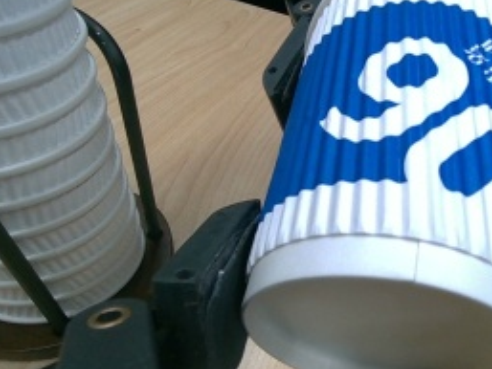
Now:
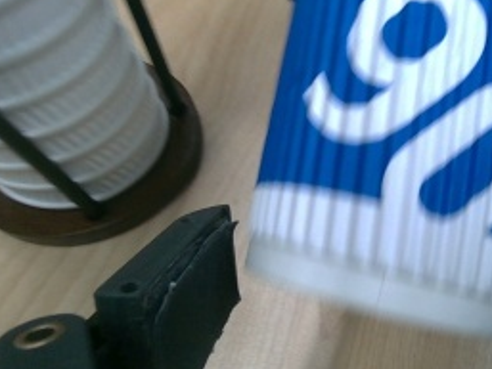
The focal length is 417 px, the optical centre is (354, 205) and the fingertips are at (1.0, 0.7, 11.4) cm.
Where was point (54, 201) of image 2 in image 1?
[25, 316]
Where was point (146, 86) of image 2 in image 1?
[132, 216]
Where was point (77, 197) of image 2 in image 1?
[48, 312]
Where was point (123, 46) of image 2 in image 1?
[115, 165]
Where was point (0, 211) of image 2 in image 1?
out of view
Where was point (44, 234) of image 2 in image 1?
[7, 348]
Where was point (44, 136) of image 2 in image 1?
[36, 256]
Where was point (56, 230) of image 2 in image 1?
[20, 344]
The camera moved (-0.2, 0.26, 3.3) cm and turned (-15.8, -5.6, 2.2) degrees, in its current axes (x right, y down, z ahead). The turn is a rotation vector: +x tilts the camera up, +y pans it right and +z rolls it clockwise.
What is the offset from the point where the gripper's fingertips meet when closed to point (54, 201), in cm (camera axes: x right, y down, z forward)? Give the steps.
Same point in image 1: (25, 316)
Lens distortion: small
Corrected for the turn = (25, 316) rotated by (15.8, 5.6, -2.2) degrees = (98, 206)
Shift in x = 98 - 54 = 44 px
Pixels from centre = 98 - 354 = -256 px
Depth = (focal length · move right - pixels from centre · move ahead) / shift = (417 · (-0.2) - (-256) · 3.3) / 44 = (-83.4 - (-844.8)) / 44 = 761.4 / 44 = 17.3 cm
Right of the camera ≈ -12.6 cm
Down from the camera ≈ -0.1 cm
Offset = (right, down, depth) - fingertips = (-12.6, -0.1, 17.3) - (1.0, 0.7, 11.4) = (-13.6, -0.8, 5.9) cm
If I closed now, would that point be between the fingertips? no
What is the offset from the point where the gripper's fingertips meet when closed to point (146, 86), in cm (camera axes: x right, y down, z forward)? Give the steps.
Same point in image 1: (132, 216)
Lens distortion: small
Corrected for the turn = (132, 216) rotated by (15.8, 5.6, -2.2) degrees = (175, 109)
Shift in x = 175 - 146 = 29 px
Pixels from centre = 175 - 354 = -179 px
Depth = (focal length · move right - pixels from centre · move ahead) / shift = (417 · (-0.2) - (-179) · 3.3) / 29 = (-83.4 - (-590.7)) / 29 = 507.3 / 29 = 17.5 cm
Right of the camera = (x - centre x) · depth / focal length = (146 - 354) · 17.5 / 417 = -8.7 cm
Down from the camera = (y - centre y) · depth / focal length = (86 - 205) · 17.5 / 417 = -5.0 cm
Offset = (right, down, depth) - fingertips = (-8.7, -5.0, 17.5) - (1.0, 0.7, 11.4) = (-9.7, -5.7, 6.1) cm
If I closed now, would that point be between the fingertips? no
